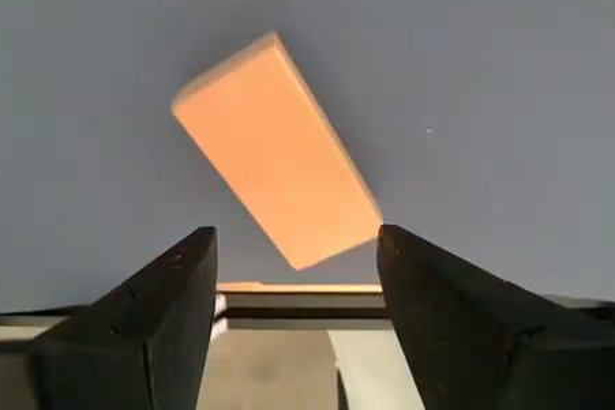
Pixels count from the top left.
[request] What forward distance along the approach axis separates the fingertips from the salmon-orange bar @ (277, 153) (centimetres)? Just the number.
[reply] 1.9
